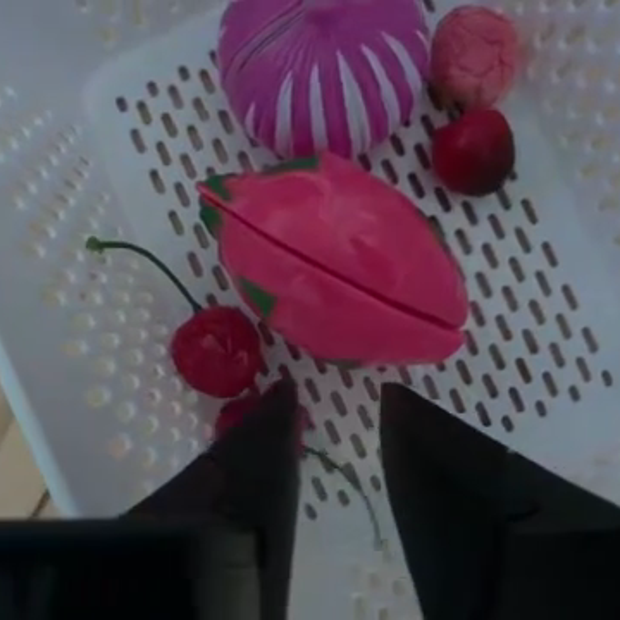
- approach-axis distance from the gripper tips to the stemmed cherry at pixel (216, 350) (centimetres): 4.6
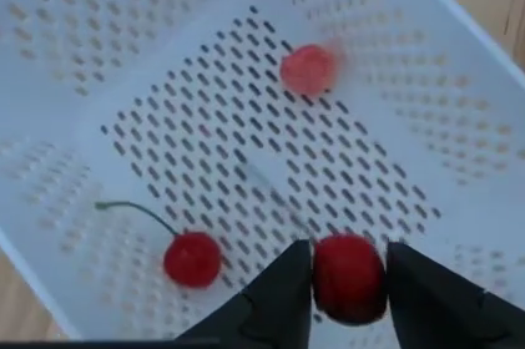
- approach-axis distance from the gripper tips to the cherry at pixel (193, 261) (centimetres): 6.2
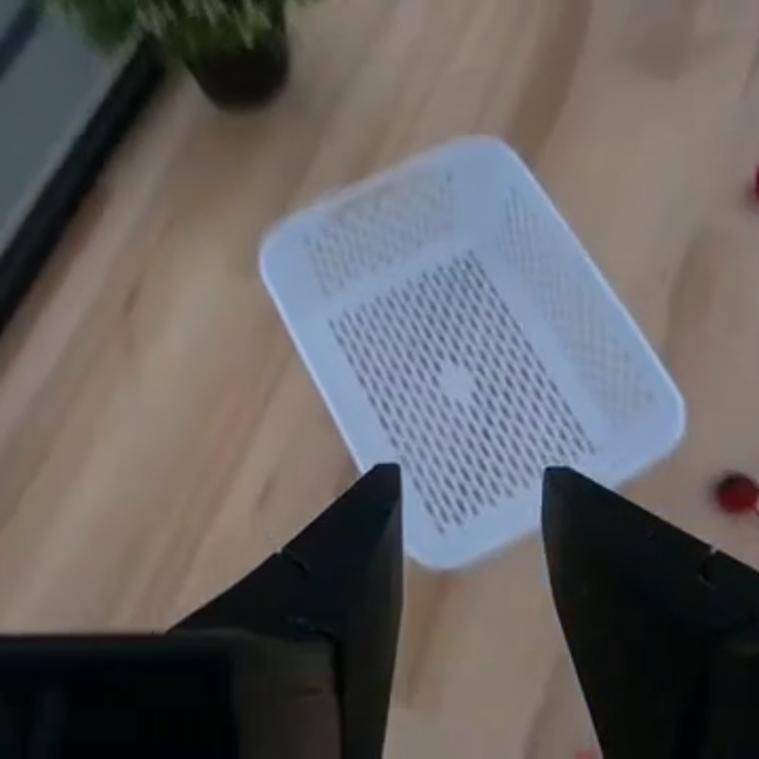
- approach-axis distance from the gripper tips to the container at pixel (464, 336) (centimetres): 30.3
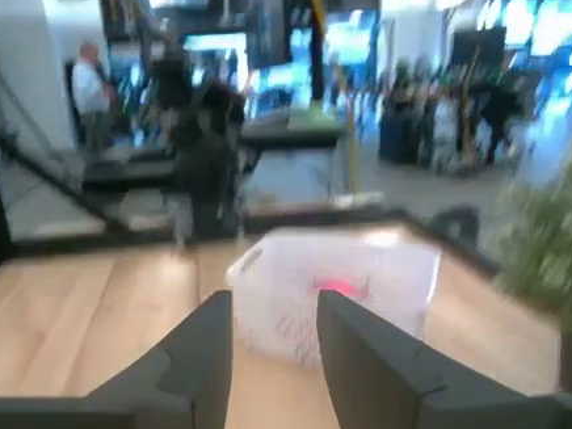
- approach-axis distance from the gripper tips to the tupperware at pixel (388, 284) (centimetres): 33.8
